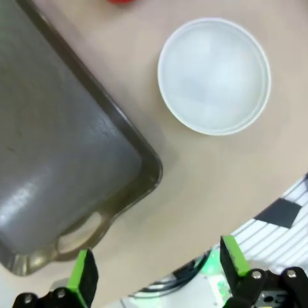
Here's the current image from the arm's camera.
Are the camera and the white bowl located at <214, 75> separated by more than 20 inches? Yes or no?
No
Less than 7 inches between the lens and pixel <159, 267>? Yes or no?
No
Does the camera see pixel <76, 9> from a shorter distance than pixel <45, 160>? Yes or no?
Yes
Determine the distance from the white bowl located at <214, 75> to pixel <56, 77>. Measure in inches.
7.0
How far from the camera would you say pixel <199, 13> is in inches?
9.0
